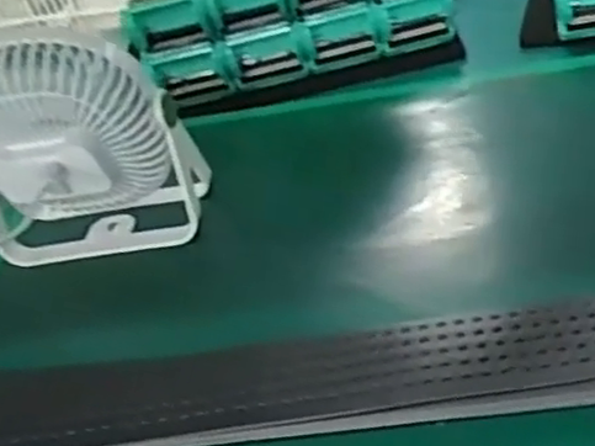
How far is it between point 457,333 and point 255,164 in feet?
1.593

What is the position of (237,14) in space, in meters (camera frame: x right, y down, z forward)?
(-0.052, -0.192, 0.794)

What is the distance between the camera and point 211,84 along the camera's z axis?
80.2 cm

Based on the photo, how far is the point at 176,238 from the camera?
64.9cm

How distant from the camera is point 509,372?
443mm

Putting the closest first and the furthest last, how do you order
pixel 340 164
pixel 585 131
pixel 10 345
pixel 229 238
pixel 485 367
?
pixel 485 367
pixel 10 345
pixel 585 131
pixel 229 238
pixel 340 164

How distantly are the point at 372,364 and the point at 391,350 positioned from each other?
1.4cm

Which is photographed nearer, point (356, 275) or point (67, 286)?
point (67, 286)

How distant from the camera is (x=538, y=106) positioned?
2.655ft

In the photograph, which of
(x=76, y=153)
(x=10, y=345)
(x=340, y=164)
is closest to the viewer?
(x=76, y=153)

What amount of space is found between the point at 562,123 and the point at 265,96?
296mm

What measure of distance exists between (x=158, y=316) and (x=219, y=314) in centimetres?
10.6

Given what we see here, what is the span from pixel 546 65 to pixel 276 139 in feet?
1.031

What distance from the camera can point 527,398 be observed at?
1.411 ft

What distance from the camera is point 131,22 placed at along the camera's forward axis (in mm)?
780

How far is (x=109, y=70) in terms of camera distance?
0.581 meters

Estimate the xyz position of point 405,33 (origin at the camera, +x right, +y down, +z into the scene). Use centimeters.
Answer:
(10.6, -18.2, 79.6)

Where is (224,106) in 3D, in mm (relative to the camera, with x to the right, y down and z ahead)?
(-67, -111, 820)

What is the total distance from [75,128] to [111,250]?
11.9cm

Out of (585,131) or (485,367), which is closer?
(485,367)

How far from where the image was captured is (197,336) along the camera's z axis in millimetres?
928

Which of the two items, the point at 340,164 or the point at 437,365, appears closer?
the point at 437,365

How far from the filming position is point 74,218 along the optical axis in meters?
0.667
